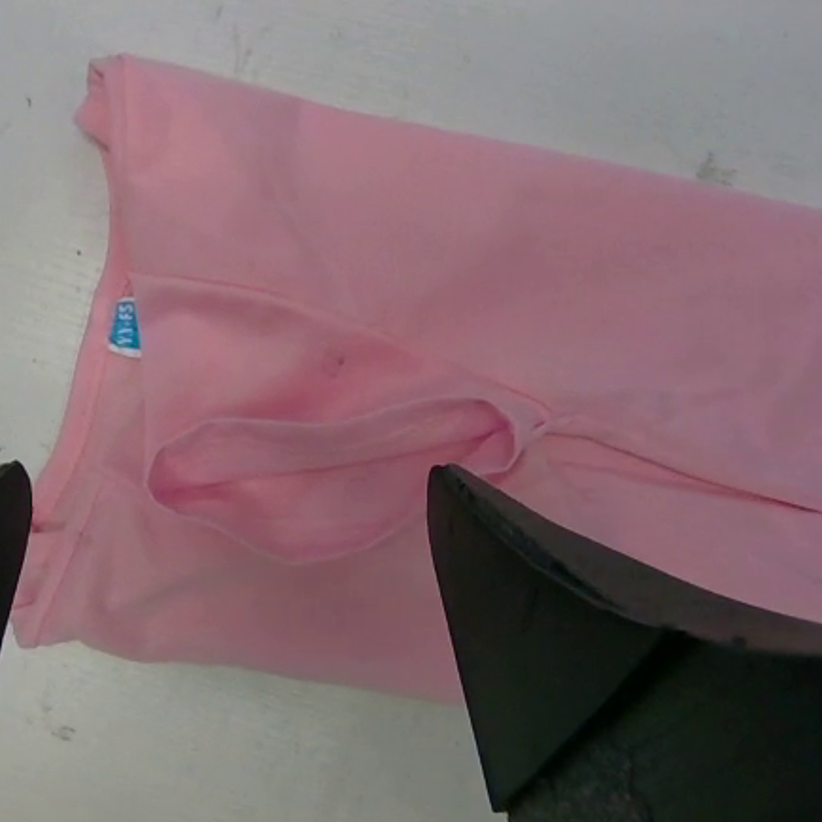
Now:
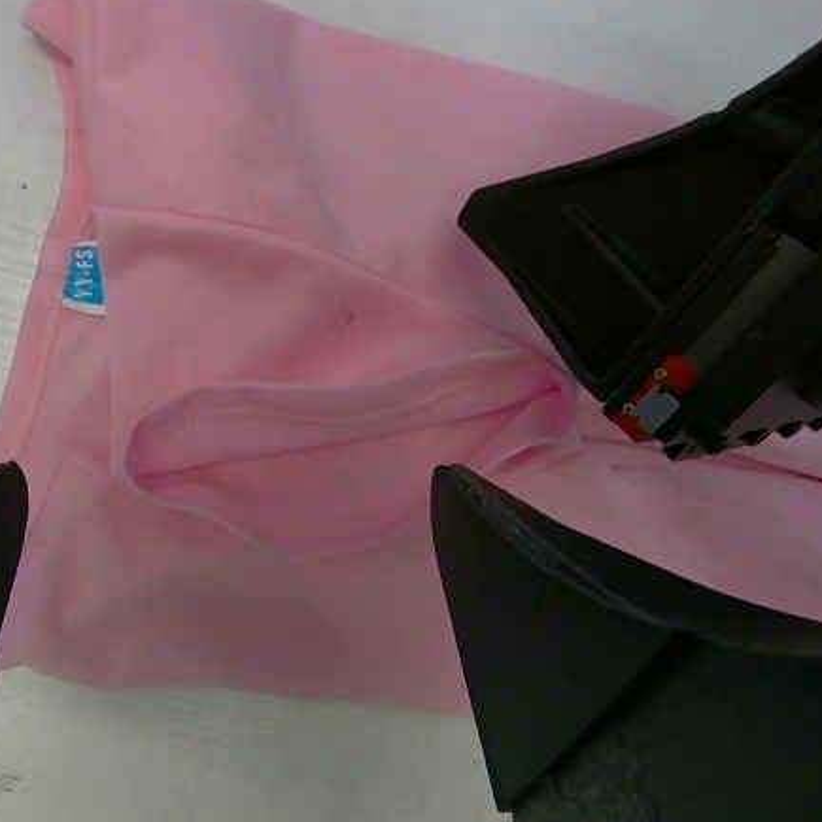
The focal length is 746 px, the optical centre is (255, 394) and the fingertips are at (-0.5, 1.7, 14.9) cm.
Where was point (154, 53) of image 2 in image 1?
[173, 151]
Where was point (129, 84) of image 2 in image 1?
[154, 175]
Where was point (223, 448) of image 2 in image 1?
[235, 469]
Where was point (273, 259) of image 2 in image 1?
[272, 315]
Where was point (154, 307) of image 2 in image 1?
[175, 354]
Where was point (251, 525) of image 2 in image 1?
[256, 533]
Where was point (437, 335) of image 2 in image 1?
[415, 375]
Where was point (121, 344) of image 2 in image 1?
[150, 385]
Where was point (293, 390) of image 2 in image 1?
[285, 425]
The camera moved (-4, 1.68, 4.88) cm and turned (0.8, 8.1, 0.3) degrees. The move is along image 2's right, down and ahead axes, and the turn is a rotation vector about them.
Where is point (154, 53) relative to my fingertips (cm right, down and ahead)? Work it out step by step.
Match in image 1: (173, 151)
Lens distortion: small
With the camera's turn undone = (173, 151) rotated by (-0.8, -8.1, -0.3) degrees = (63, 157)
Disparity in y = 157 − 53 = 104 px
Pixels from centre = 157 − 394 = -237 px
Depth = (focal length × move down − pixels from centre × move ahead) ÷ disparity = (746 × 1.68 − (-237) × 4.88) ÷ 104 = (1253.28 − (-1156.56)) ÷ 104 = 2409.84 ÷ 104 = 23.2 cm
Right of the camera = (x − centre x) × depth ÷ focal length = (154 − 255) × 23.2 ÷ 746 = -3.1 cm
Down from the camera = (y − centre y) × depth ÷ focal length = (53 − 394) × 23.2 ÷ 746 = -10.6 cm
Offset = (right, down, depth) − fingertips = (-3.1, -10.6, 23.2) − (-0.5, 1.7, 14.9) = (-2.6, -12.3, 8.3) cm
Between the fingers? no
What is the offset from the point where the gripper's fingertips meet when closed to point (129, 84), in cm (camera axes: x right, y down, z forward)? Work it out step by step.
Match in image 1: (154, 175)
Lens distortion: small
With the camera's turn undone = (154, 175) rotated by (-0.8, -8.1, -0.3) degrees = (43, 181)
Disparity in y = 181 − 84 = 97 px
Pixels from centre = 181 − 394 = -213 px
Depth = (focal length × move down − pixels from centre × move ahead) ÷ disparity = (746 × 1.68 − (-213) × 4.88) ÷ 97 = (1253.28 − (-1039.44)) ÷ 97 = 2292.72 ÷ 97 = 23.6 cm
Right of the camera = (x − centre x) × depth ÷ focal length = (129 − 255) × 23.6 ÷ 746 = -4.0 cm
Down from the camera = (y − centre y) × depth ÷ focal length = (84 − 394) × 23.6 ÷ 746 = -9.8 cm
Offset = (right, down, depth) − fingertips = (-4.0, -9.8, 23.6) − (-0.5, 1.7, 14.9) = (-3.5, -11.5, 8.7) cm
Between the fingers? no
